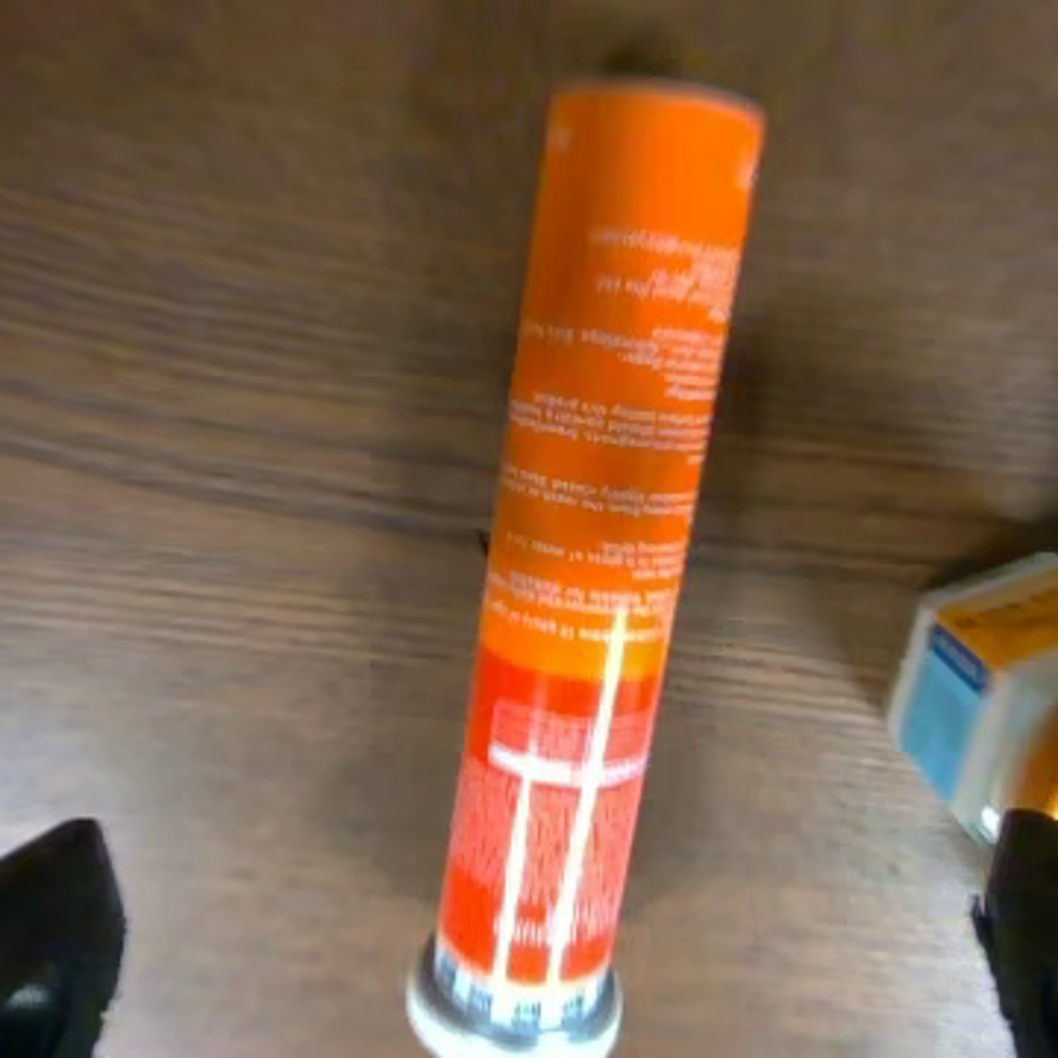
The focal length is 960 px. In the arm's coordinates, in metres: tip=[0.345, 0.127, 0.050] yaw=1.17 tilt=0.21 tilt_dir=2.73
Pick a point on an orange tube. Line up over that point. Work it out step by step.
Orange tube: pixel (653, 142)
Going straight down, the gripper lands at: (553, 731)
Offset right in the image ≈ 0.010 m
Offset up in the image ≈ 0.073 m
Image right, in the arm's axes = (cos(yaw), sin(yaw)) = (cos(1.17), sin(1.17)) = (0.390, 0.921)
Image up, in the arm's axes = (-sin(yaw), cos(yaw)) = (-0.921, 0.390)
Move = offset right × image right + offset up × image up = 0.010 × (0.390, 0.921) + 0.073 × (-0.921, 0.390) = (-0.063, 0.038) m
Target = tip + move = (0.345, 0.127) + (-0.063, 0.038) = (0.282, 0.165) m
Distance to move = √((-0.063)² + 0.038²) = 0.074 m
Lined up before the move (within 0.02 m)? 0.074 ≥ 0.02, so no
